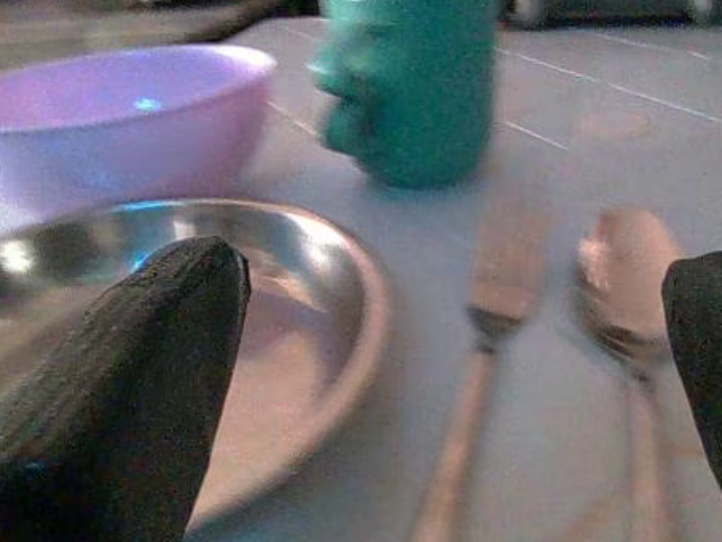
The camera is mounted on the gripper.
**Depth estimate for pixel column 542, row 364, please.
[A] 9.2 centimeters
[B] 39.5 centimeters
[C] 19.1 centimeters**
C

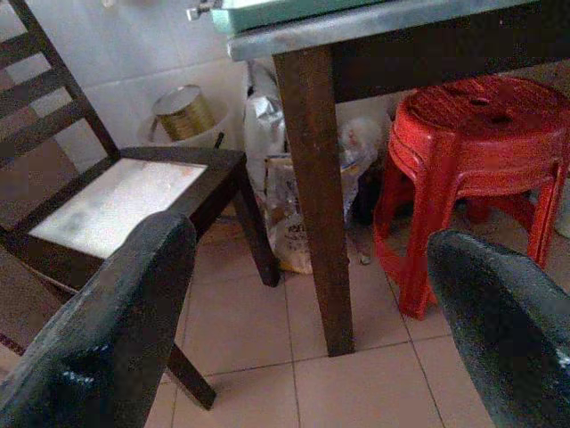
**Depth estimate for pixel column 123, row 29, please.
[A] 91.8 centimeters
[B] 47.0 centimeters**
A

